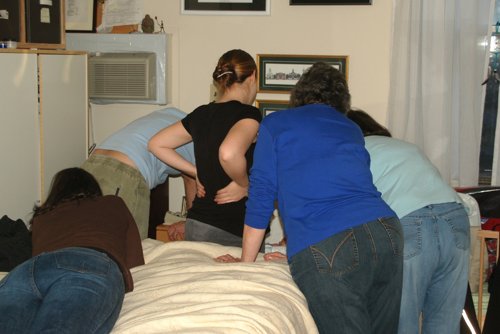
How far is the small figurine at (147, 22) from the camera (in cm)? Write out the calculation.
Endpoints: (147, 14), (147, 33)
Actual span: about 10.7 cm
Span in the image = 33 - 14 = 19 px
Focal length: about 640 px
Depth = focal length * actual span / span in the image = 640 * 10.7 / 19 = 360.4 cm
